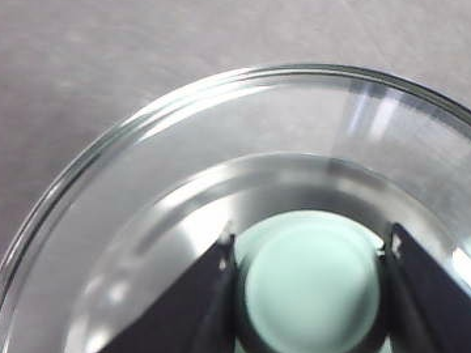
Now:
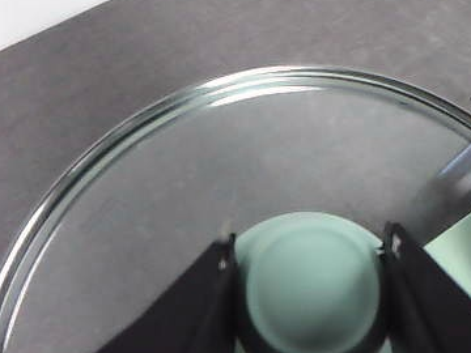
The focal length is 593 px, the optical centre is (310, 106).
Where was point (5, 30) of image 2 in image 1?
out of view
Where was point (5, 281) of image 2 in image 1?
moved
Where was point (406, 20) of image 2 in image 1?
[24, 71]
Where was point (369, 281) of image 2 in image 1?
moved
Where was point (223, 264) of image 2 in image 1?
on the gripper
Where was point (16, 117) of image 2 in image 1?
out of view
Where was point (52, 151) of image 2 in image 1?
out of view
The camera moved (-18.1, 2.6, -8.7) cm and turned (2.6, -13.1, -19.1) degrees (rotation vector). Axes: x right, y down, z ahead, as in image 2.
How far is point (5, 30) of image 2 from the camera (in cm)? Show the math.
Same point in image 1: out of view, so can't triangulate
Depth by eye ≈ 53.1 cm
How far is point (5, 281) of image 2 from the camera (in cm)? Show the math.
Same point in image 1: it moved, so can't triangulate
Depth by eye ≈ 14.5 cm
